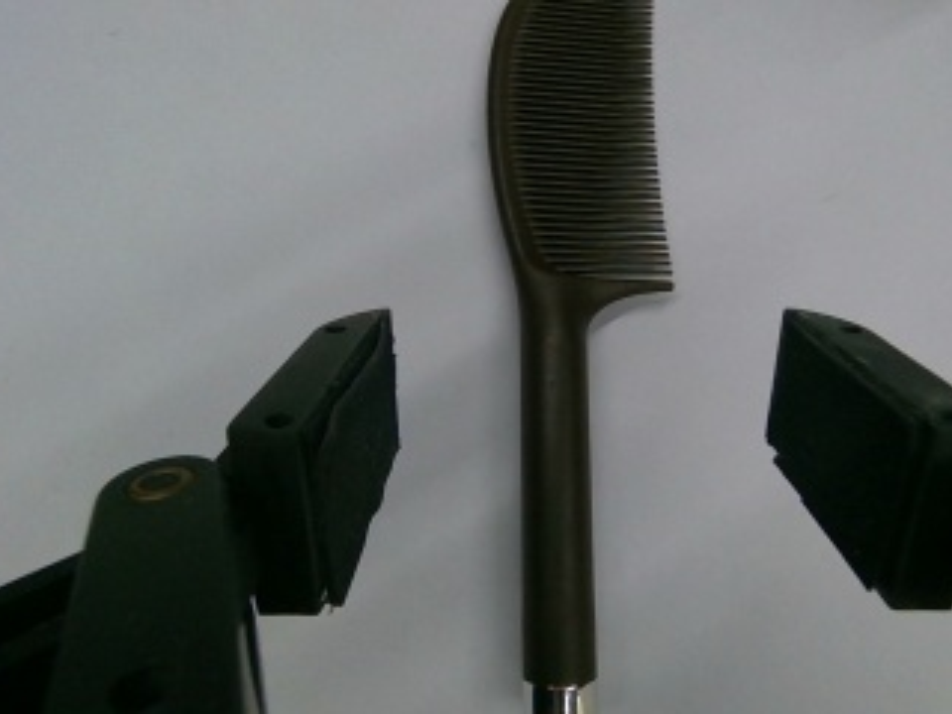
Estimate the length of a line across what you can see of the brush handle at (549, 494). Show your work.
Actual size: about 1.8 cm
Edge pixels: (521, 495), (590, 494)
Size in the image = sqrt((590 - 521)^2 + (495 - 494)^2) = 69 px
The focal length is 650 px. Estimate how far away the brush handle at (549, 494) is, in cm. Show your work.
Distance = focal length * actual size / size in the image = 650 * 1.8 / 69 = 17.0 cm
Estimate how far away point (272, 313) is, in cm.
18.5
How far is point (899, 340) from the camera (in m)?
0.20
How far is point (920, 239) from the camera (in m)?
0.20
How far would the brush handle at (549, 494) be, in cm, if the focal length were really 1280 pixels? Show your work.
Distance = focal length * actual size / size in the image = 1280 * 1.8 / 69 = 33.4 cm
